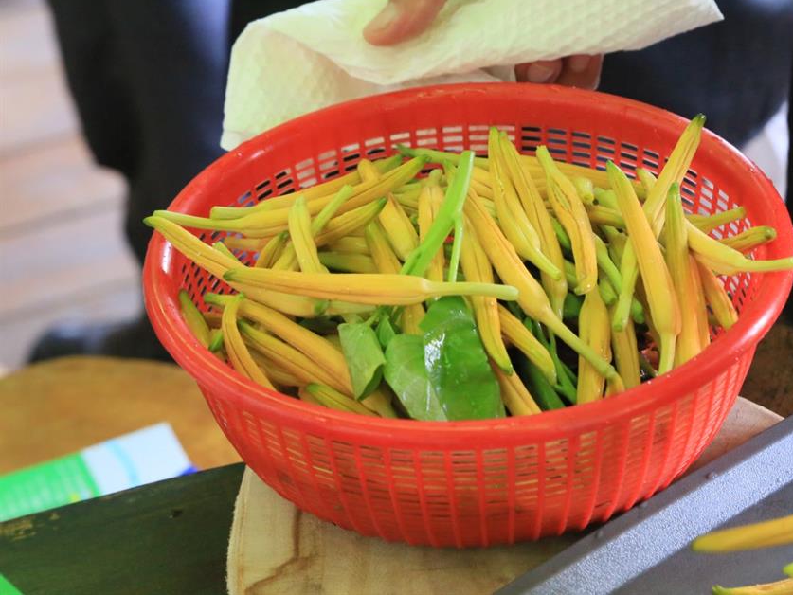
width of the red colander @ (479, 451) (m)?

Maybe 0.231 m.

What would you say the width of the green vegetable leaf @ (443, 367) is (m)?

The green vegetable leaf @ (443, 367): about 0.044 m.

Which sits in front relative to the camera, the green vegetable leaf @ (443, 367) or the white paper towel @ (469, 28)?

The green vegetable leaf is nearer the lens.

